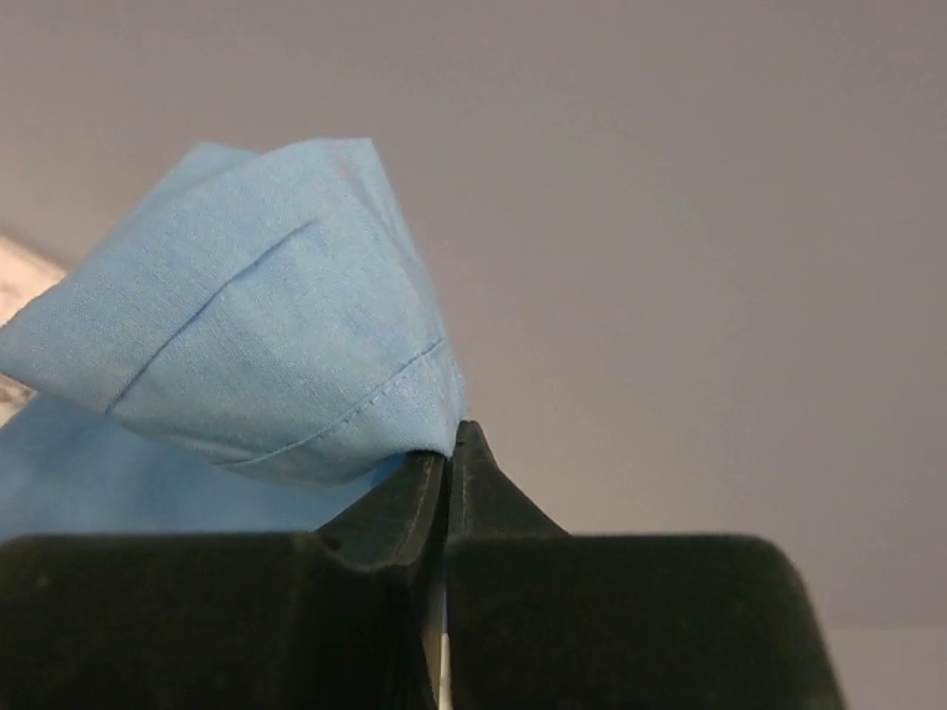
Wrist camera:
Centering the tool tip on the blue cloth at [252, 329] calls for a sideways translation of 3.8 cm left.
